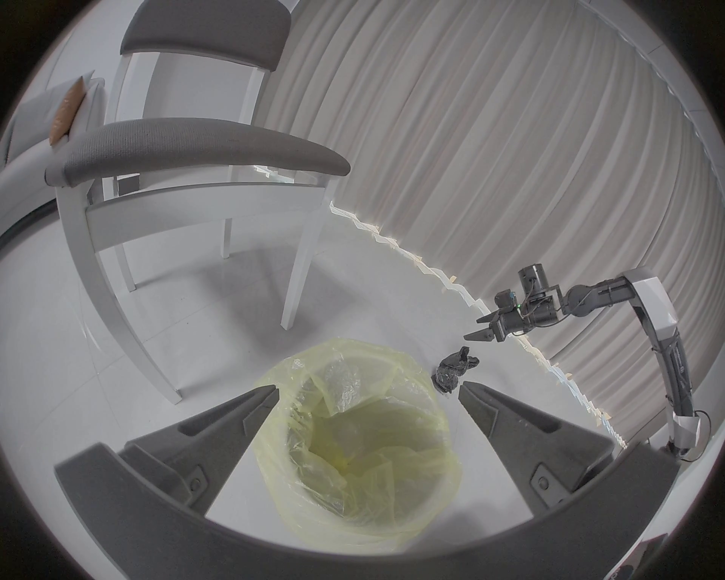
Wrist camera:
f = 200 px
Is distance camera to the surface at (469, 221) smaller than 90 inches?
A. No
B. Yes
B
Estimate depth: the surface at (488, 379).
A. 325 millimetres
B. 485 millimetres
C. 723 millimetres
C
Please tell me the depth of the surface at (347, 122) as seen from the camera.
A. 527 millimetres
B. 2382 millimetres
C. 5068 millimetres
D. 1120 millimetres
D
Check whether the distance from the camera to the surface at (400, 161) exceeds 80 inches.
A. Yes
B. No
B
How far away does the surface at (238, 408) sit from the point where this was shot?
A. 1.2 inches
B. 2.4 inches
B
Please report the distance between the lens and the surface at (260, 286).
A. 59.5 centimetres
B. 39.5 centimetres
A
